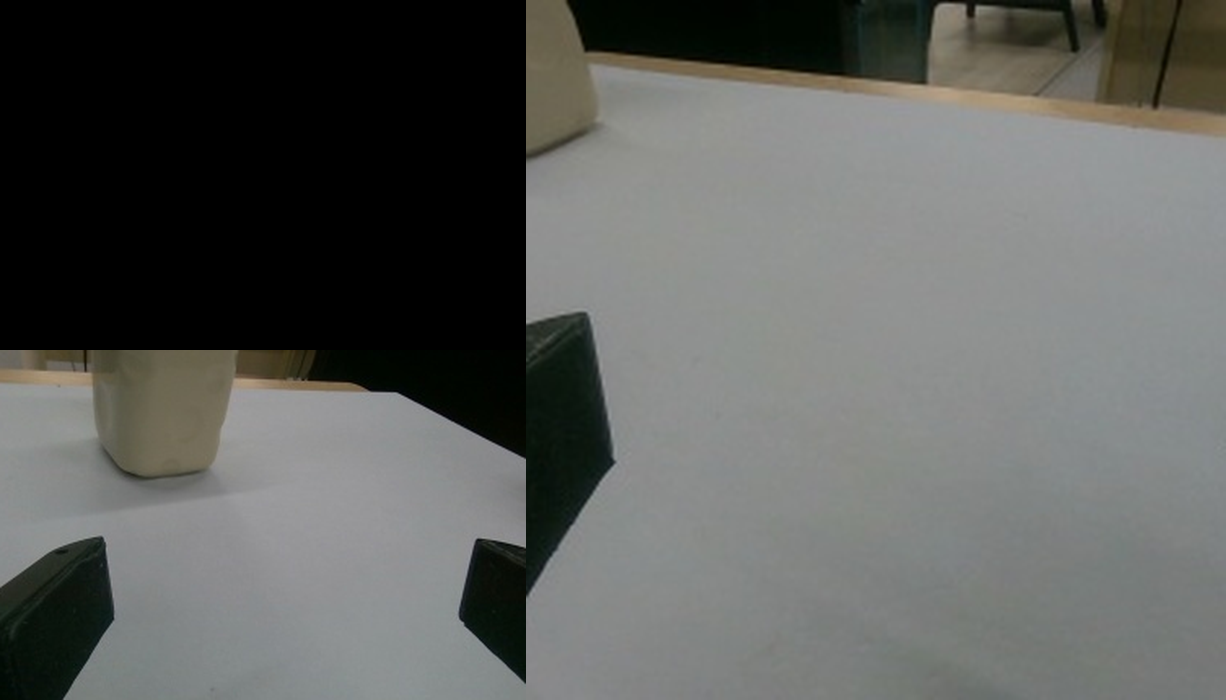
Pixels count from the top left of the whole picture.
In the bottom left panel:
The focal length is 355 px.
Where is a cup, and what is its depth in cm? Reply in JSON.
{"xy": [163, 412], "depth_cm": 22.8}
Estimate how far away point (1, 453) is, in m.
0.247
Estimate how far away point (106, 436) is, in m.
0.259
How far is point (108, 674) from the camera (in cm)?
15.0
